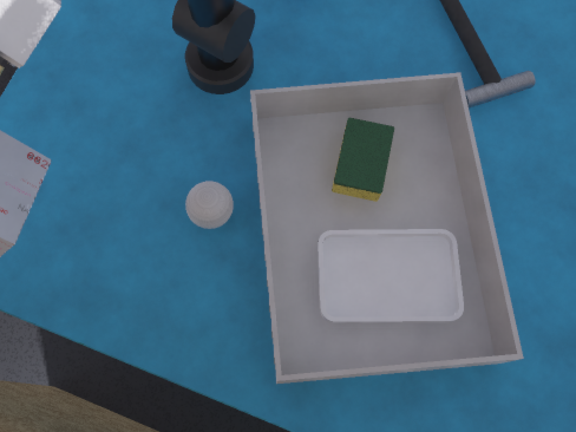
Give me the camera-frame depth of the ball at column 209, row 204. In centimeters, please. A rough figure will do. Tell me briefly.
It's about 77 cm away.
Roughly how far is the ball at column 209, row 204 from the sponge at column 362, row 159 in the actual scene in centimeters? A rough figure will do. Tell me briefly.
Close to 23 cm.
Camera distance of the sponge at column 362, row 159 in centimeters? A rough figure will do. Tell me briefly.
82 cm or so.
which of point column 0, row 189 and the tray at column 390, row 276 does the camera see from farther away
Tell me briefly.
The tray at column 390, row 276 is farther.
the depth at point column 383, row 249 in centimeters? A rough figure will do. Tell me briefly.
I'd estimate 81 cm.
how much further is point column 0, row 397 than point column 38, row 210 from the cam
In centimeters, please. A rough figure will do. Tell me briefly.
Close to 19 cm.
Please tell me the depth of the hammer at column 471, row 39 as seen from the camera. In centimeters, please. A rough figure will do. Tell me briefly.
91 cm.
